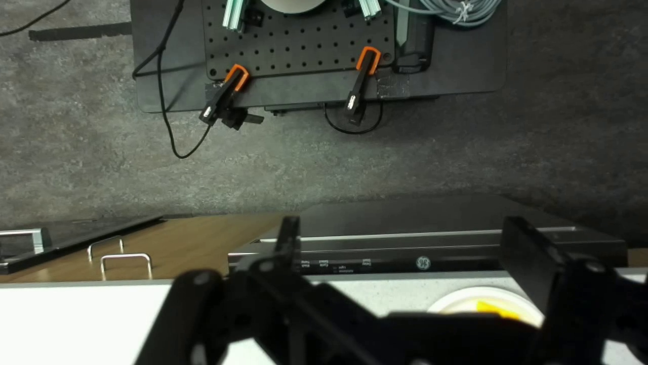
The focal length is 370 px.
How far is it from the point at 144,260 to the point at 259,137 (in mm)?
813

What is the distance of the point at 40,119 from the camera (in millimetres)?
1690

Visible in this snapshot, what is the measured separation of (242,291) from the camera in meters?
0.112

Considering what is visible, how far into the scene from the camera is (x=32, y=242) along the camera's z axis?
3.245 ft

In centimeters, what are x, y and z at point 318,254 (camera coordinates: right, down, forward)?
(-1.2, 11.6, 60.3)

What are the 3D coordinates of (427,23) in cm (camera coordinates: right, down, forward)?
(14.3, -22.4, 52.1)

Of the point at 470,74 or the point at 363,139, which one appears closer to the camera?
the point at 470,74

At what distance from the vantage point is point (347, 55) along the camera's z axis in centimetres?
55.3

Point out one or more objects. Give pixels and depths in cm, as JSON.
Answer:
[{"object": "white plate", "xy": [455, 295], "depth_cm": 50.0}]

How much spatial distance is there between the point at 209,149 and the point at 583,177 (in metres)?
1.391

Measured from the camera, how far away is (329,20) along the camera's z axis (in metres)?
0.552

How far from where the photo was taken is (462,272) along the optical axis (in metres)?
0.522

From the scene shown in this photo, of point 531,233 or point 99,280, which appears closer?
point 531,233

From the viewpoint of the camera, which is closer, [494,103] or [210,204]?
[494,103]

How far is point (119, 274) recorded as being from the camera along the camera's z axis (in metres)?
0.693

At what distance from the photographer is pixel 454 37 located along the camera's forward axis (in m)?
0.538

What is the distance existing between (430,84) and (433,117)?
83.7 cm

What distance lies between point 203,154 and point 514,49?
1.232m
